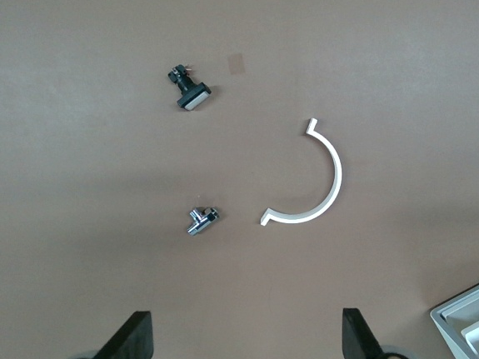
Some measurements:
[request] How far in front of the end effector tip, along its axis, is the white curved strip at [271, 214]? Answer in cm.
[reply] 38.5
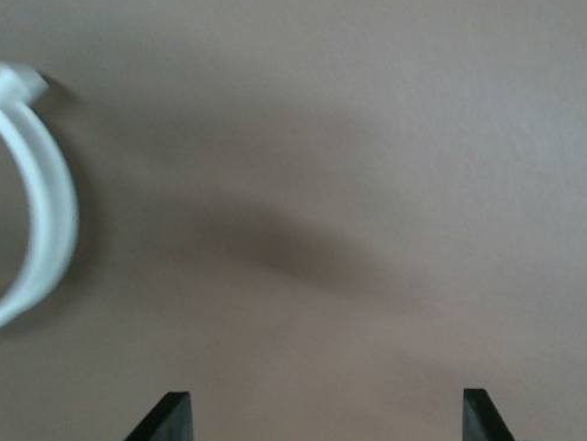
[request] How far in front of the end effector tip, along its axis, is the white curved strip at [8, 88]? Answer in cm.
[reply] 7.3
